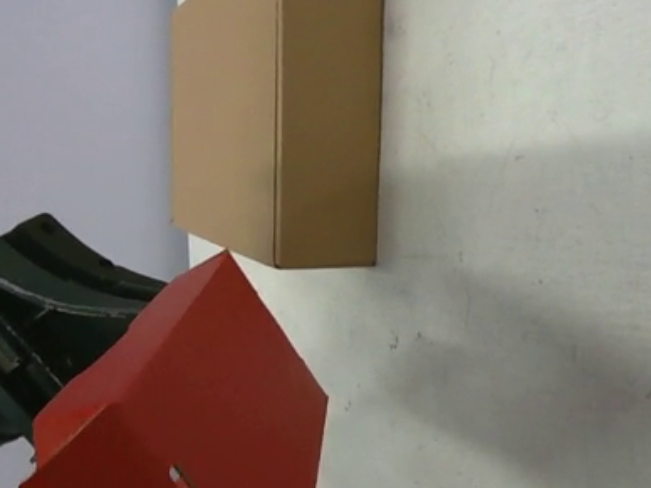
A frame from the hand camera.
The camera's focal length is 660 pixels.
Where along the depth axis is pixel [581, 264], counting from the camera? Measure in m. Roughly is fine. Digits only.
0.24
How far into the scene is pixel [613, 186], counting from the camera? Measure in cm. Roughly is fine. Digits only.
23
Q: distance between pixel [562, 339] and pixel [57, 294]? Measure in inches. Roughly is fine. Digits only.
8
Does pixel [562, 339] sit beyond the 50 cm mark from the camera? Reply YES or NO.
NO
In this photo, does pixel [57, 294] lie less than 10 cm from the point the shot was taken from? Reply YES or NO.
NO
